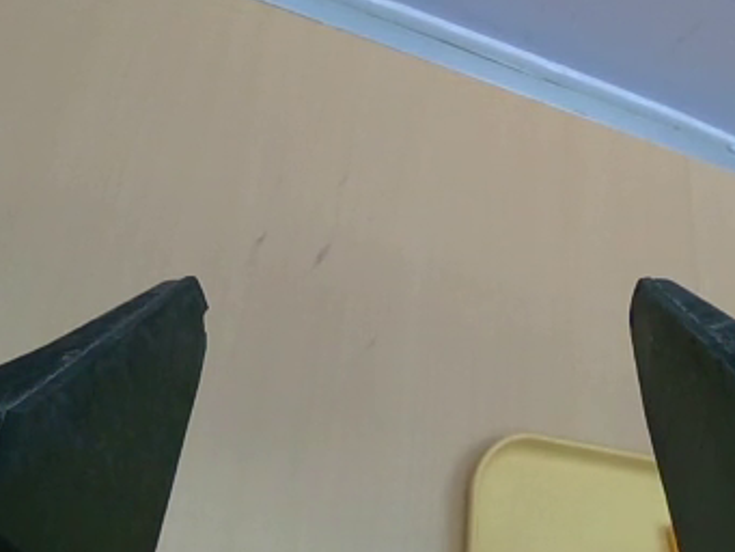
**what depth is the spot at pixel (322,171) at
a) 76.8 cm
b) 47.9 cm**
b

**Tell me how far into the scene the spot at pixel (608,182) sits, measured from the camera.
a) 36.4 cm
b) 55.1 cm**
b

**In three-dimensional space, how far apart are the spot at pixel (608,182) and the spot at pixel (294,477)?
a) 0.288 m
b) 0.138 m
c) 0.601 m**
a

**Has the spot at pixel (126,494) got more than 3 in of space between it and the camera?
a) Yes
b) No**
a

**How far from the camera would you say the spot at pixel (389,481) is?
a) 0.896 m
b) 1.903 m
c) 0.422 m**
c

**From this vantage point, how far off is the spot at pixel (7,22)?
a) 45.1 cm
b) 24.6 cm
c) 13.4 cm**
a

